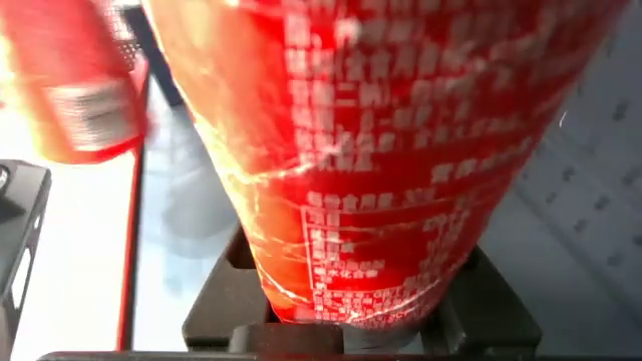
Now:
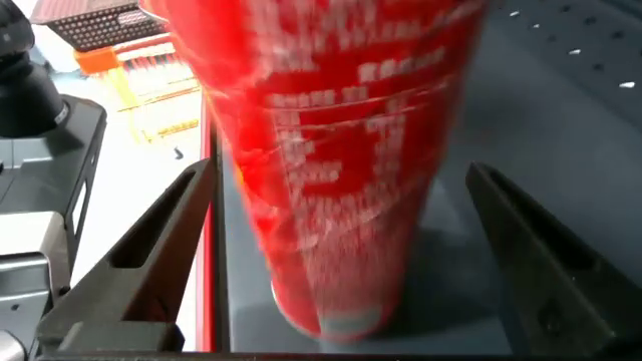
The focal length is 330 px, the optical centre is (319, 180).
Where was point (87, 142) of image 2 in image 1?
[29, 208]
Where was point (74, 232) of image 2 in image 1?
[15, 305]
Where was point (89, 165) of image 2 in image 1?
[32, 231]
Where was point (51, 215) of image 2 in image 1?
out of view
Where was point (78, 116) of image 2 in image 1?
[19, 181]
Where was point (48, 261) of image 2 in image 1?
out of view
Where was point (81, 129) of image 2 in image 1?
[22, 194]
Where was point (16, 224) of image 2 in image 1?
out of view
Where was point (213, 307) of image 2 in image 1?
out of view
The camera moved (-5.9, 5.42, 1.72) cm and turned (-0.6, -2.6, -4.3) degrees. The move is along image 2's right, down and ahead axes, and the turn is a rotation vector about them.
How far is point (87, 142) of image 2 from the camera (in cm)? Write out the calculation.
Same point in image 1: (29, 208)
Lens distortion: small
With the camera's turn undone = (29, 208) rotated by (0.6, 2.6, 4.3) degrees = (54, 183)
Shift in y = 183 - 142 = 41 px
Pixels from centre = 183 - 180 = 3 px
Depth = (focal length * move down - pixels from centre * move ahead) / shift = (330 * 5.42 - 3 * 1.72) / 41 = (1788.6 - 5.16) / 41 = 1783.44 / 41 = 43.5 cm
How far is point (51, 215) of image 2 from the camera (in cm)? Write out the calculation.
Same point in image 1: out of view, so can't triangulate
Depth by eye ≈ 34.7 cm
